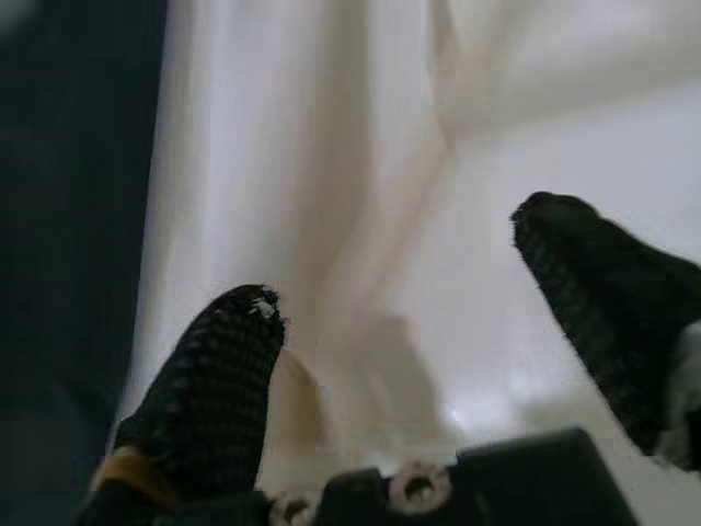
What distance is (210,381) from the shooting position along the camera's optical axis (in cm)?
7.5

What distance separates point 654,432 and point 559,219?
0.040 m

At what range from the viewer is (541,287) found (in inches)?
3.63

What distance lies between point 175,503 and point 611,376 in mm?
69

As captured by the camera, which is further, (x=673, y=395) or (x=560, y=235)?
(x=560, y=235)

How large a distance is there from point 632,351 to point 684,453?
0.049 ft

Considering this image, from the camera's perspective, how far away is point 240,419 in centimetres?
7.9

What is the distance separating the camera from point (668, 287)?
2.51 inches

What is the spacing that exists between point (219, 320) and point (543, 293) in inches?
2.56

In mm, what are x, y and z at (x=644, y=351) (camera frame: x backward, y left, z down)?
(-62, -41, 13)

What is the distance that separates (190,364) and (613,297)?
0.068 metres

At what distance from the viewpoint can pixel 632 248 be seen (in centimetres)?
7.3

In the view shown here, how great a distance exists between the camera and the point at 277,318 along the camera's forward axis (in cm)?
9.8

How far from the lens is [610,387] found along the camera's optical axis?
0.070 meters

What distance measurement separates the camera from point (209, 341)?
79mm

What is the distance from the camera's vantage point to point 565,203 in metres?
0.092

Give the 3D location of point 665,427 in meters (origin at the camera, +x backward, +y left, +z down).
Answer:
(-0.062, -0.044, 0.024)

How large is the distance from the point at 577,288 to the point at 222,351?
63 mm

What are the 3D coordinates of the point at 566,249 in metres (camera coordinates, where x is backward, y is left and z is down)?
(-0.080, -0.039, -0.002)
